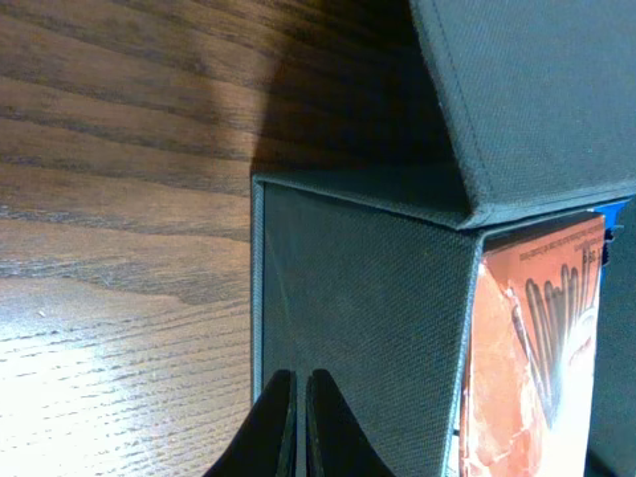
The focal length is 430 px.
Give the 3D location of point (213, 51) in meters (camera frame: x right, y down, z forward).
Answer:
(-0.030, -0.053, 0.120)

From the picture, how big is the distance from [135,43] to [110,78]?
1.1 centimetres

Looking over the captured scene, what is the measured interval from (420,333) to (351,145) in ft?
0.28

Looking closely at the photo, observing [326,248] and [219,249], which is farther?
[219,249]

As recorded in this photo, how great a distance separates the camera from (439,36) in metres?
0.08

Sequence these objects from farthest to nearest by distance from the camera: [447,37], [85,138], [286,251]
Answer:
[286,251] > [85,138] > [447,37]

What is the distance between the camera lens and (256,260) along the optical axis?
5.70 inches

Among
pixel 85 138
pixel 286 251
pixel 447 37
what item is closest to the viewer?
pixel 447 37

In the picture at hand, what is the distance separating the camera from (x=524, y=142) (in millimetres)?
89

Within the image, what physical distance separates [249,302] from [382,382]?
60 mm

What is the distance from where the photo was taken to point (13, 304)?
10.5cm

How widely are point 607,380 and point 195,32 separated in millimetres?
270

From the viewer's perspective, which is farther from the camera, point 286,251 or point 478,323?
point 286,251

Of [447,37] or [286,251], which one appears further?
[286,251]

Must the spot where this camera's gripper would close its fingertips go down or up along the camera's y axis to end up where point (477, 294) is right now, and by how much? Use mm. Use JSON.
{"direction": "up", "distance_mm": 23}

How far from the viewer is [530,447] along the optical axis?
0.12 m

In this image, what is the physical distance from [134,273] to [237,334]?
0.146 feet

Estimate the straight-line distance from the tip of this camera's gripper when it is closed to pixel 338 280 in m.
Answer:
0.03

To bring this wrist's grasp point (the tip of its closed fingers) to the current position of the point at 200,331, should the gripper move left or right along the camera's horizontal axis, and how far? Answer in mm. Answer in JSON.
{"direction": "left", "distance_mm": 34}

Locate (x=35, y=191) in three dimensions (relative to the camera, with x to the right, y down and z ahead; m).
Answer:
(-0.069, -0.012, 0.102)

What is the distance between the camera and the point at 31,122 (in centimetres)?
9.8

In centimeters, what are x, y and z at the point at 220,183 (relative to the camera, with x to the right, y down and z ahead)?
(-3.0, -1.7, 13.1)

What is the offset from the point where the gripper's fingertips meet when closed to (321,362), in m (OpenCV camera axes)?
(0.006, 0.002, 0.030)

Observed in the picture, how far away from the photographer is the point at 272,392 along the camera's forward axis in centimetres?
8.0

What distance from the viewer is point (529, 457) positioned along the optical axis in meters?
0.12

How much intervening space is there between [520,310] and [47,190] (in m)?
0.12

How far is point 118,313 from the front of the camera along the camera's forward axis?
12.2cm
